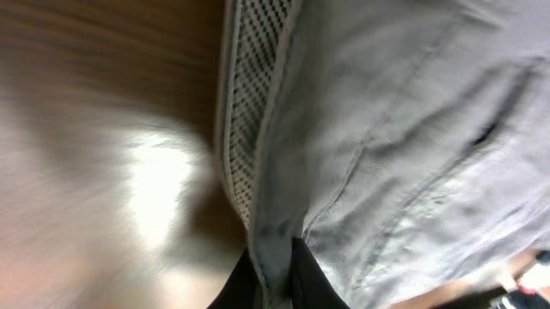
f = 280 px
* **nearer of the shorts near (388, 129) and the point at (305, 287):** the point at (305, 287)
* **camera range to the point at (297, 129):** 10.1 cm
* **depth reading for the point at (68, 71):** 6.9 cm
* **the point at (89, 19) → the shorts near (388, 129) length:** 11.2 cm
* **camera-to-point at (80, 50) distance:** 6.8 cm
